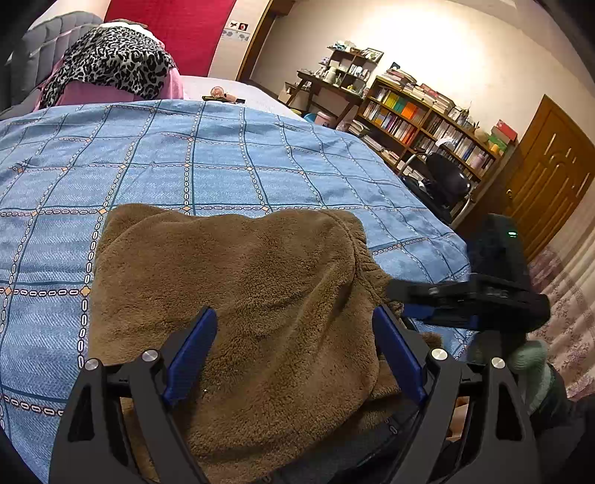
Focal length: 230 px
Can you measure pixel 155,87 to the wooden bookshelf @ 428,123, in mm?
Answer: approx. 2272mm
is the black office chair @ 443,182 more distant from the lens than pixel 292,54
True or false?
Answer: false
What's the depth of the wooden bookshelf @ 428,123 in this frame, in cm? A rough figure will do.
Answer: approx. 176cm
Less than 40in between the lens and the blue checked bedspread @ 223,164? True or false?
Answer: true
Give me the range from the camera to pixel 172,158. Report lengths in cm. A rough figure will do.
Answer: approx. 38cm
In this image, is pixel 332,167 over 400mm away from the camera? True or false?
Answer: true
